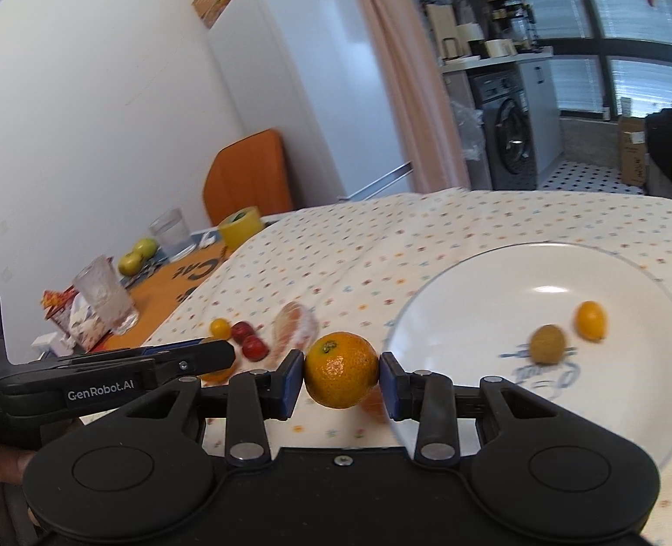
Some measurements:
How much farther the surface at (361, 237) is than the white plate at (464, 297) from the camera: 196 millimeters.
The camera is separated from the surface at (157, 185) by 1144 millimeters.
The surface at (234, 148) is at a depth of 1193 millimeters.
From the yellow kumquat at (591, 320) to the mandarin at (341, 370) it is 171 millimeters.
